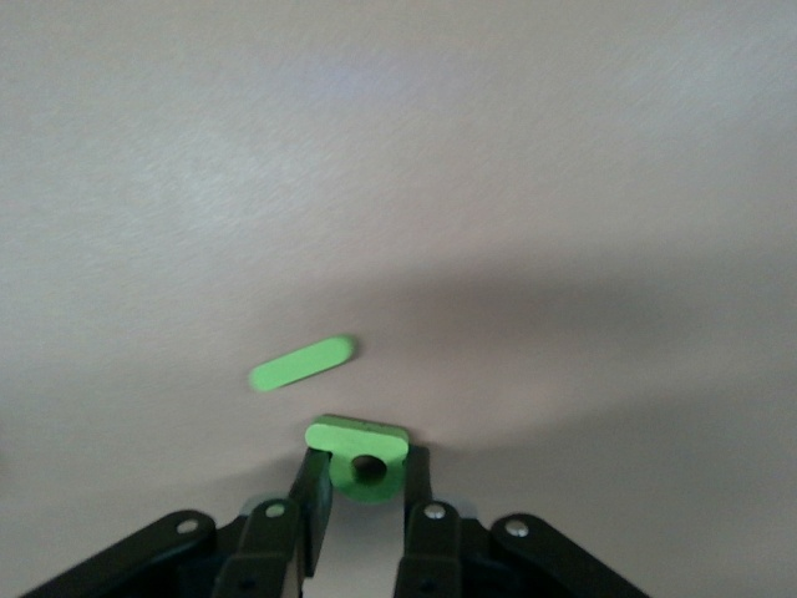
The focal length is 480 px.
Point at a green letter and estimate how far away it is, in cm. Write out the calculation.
Position in the image: (358, 452)
Endpoints: (347, 495), (360, 422)
Apparent span = √((360 − 347)² + (495 − 422)²) = 74 px
True span ≈ 2.3 cm
Distance from the camera = focal length × true span ÷ apparent span = 480 × 2.3 ÷ 74 = 14.9 cm
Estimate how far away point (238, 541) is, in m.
0.11
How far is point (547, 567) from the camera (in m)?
0.10
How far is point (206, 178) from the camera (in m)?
0.15
